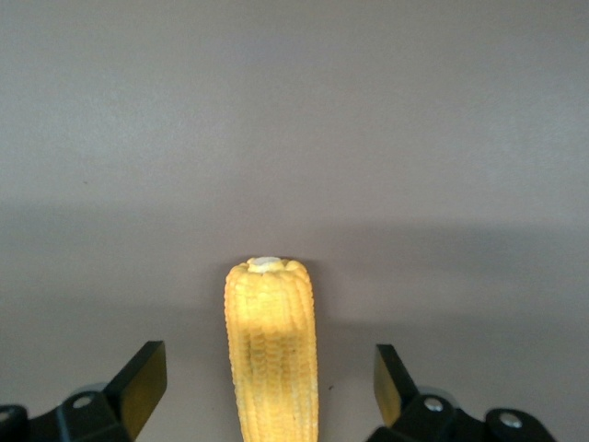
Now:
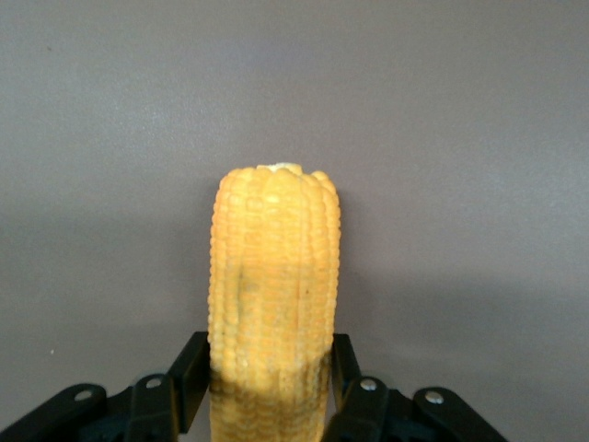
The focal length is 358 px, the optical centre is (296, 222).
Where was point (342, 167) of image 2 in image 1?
[311, 243]
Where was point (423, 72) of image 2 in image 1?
[361, 166]
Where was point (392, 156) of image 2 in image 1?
[346, 231]
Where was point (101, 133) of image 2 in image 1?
[131, 240]
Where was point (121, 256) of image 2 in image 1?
[161, 325]
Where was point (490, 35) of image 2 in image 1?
[409, 132]
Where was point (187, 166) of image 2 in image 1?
[197, 257]
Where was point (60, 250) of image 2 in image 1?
[116, 327]
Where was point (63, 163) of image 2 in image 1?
[107, 265]
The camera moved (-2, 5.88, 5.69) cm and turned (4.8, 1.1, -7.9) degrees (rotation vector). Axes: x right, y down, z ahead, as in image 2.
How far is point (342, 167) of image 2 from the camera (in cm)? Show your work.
Same point in image 1: (311, 243)
Lens distortion: small
Without the rotation = (311, 243) rotated by (-4.8, -1.1, 7.9) degrees = (299, 275)
Parallax in y = 275 − 167 = 108 px
Pixels from centre = 275 − 222 = 53 px
Depth = (focal length × move down − pixels from centre × move ahead) ÷ parallax = (358 × 5.88 − 53 × 5.69) ÷ 108 = (2105.04 − 301.57) ÷ 108 = 1803.47 ÷ 108 = 16.7 cm
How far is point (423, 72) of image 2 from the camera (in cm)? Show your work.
Same point in image 1: (361, 166)
Lens distortion: small
Without the rotation = (361, 166) rotated by (-4.8, -1.1, 7.9) degrees = (358, 205)
Parallax in y = 205 − 72 = 133 px
Pixels from centre = 205 − 222 = -17 px
Depth = (focal length × move down − pixels from centre × move ahead) ÷ parallax = (358 × 5.88 − (-17) × 5.69) ÷ 133 = (2105.04 − (-96.73)) ÷ 133 = 2201.77 ÷ 133 = 16.6 cm
